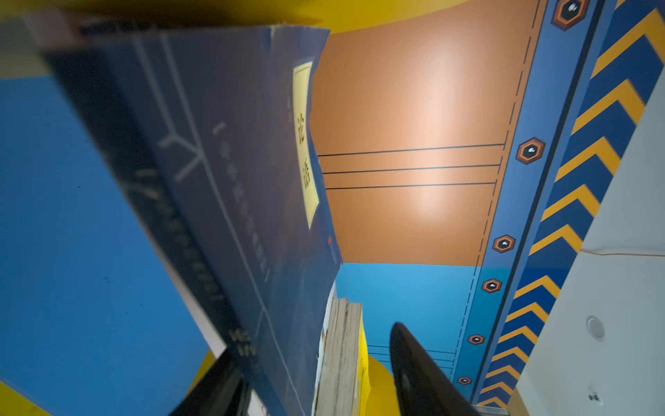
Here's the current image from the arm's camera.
> Looking at this photo, is the spot at pixel 490,126 farther from the camera than the spot at pixel 416,236? (Y/N)
N
> I'd like to know how much farther the spot at pixel 582,351 is than the spot at pixel 364,218 from where the camera is. I need it in cm.
113.1 cm
> The spot at pixel 573,362: less than 400 cm from camera? (Y/N)
Y
> which one closer to camera, the spot at pixel 530,322 or the spot at pixel 356,372?
the spot at pixel 356,372
> What's the as-the-crow-flies distance from the spot at pixel 356,372 to the spot at pixel 364,218, in cm?
34.2 cm
> Judging from the image, how far is the spot at pixel 416,236 from the spot at pixel 490,126, in cm?
25.4 cm
